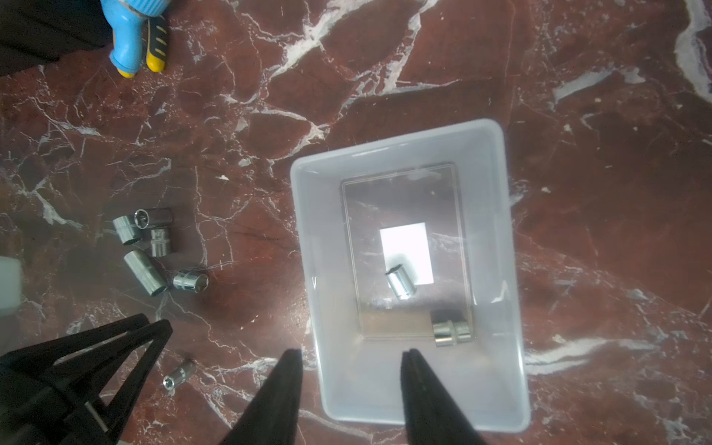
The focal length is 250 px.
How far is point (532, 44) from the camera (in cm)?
17.1
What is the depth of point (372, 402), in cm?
15.0
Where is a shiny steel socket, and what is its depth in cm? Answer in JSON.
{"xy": [149, 218], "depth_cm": 23.4}
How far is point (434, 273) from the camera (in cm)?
19.7
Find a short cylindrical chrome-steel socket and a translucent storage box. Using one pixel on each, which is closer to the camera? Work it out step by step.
Short cylindrical chrome-steel socket: pixel (137, 260), depth ≈ 25.6 cm
Translucent storage box: pixel (404, 200), depth ≈ 19.8 cm
Depths: 19.8 < 25.6
Closer to the camera: translucent storage box
